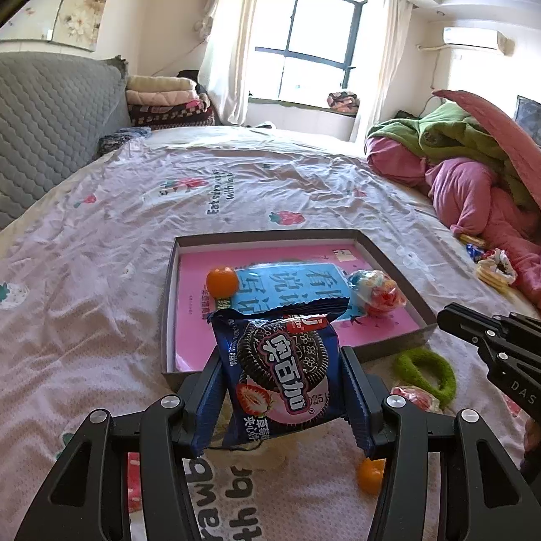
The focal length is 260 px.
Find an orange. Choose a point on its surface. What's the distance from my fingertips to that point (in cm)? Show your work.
Where the fingertips would meet: pixel (285, 352), depth ≈ 13.1 cm
Orange: pixel (222, 280), depth ≈ 29.1 cm
Ahead = object depth - fingertip depth = 29.1 - 13.1 = 16.0 cm
Right of the fingertips ≈ -7.4 cm
Down from the fingertips ≈ -4.1 cm
Distance = sqrt(ahead^2 + right^2 + down^2) = sqrt(16.0^2 + (-7.4)^2 + (-4.1)^2) = 18.1 cm
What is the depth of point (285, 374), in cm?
10.1
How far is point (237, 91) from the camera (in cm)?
195.1
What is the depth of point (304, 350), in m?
0.105
